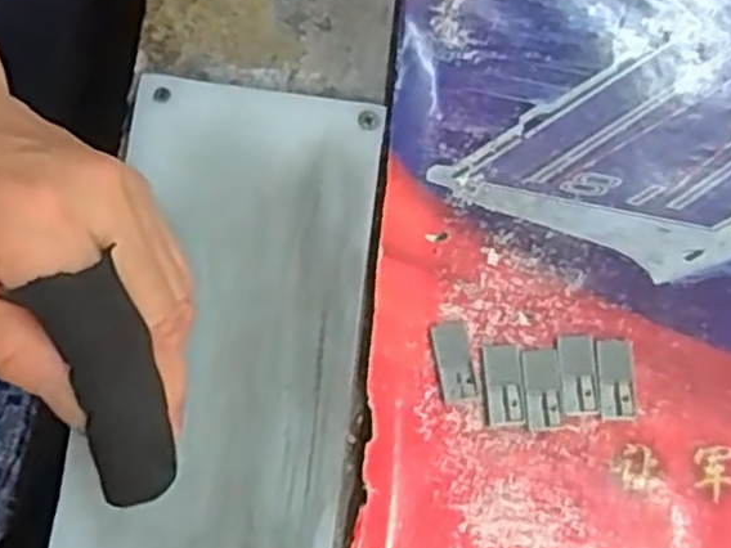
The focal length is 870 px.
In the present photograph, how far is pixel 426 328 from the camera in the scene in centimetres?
31.7

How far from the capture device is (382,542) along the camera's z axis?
0.299 metres

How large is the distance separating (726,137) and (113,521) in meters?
0.265

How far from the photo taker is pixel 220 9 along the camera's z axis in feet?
1.135

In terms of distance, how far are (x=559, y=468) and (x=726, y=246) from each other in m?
0.107

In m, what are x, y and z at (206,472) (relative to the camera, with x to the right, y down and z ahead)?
(-0.054, 0.067, 0.303)

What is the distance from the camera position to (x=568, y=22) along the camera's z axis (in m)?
0.341

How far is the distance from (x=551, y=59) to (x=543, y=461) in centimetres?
15.5

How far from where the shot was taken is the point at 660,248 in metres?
0.324

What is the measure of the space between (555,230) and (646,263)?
3.7 centimetres

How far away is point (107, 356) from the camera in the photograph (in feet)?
0.775

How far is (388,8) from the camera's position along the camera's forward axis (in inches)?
13.53

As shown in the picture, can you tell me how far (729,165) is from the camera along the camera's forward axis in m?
0.330

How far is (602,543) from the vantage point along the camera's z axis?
30.3cm

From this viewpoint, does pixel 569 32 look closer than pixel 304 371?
No

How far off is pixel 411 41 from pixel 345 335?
118mm

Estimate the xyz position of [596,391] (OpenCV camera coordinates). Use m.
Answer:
(0.083, 0.042, 0.311)

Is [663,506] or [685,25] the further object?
[685,25]

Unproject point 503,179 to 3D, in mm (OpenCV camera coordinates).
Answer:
(53, -37, 330)

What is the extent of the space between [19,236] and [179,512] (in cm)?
12.1
